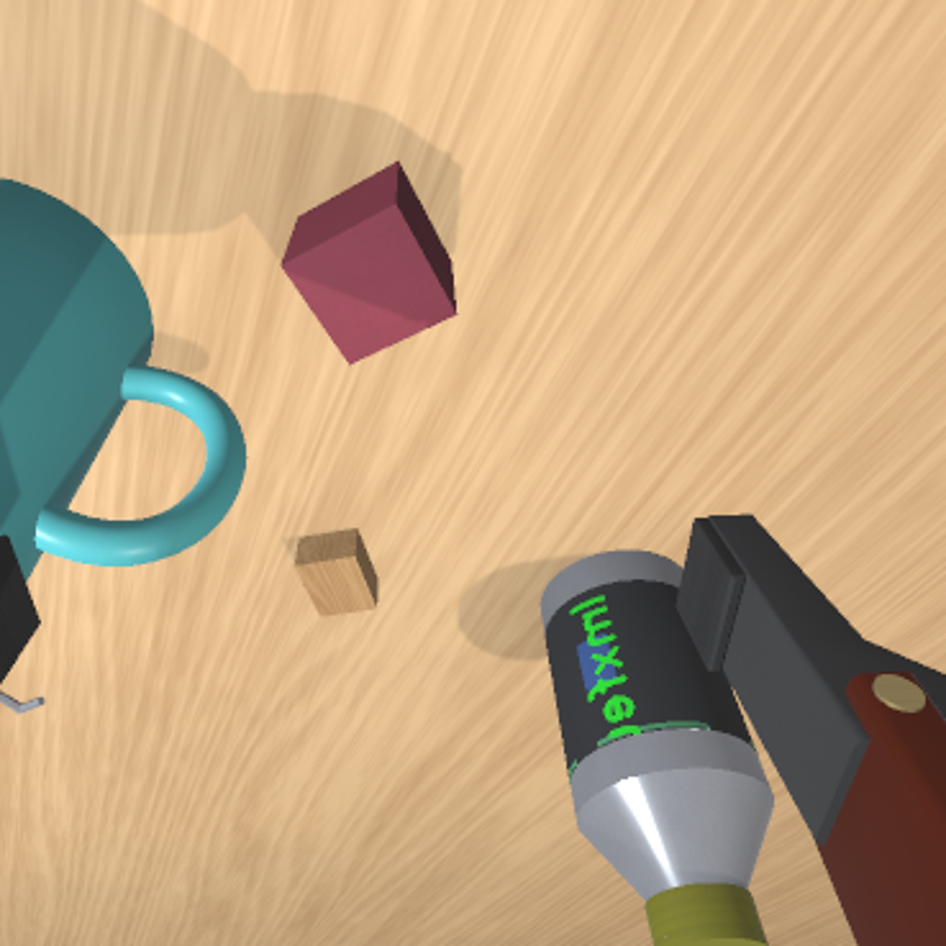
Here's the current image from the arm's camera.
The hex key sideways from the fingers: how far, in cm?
Left by 17.9 cm.

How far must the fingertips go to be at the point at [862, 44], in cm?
Approx. 16.6 cm.

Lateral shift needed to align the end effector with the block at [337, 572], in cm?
Left by 1.8 cm.

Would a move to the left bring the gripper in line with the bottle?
Nope.

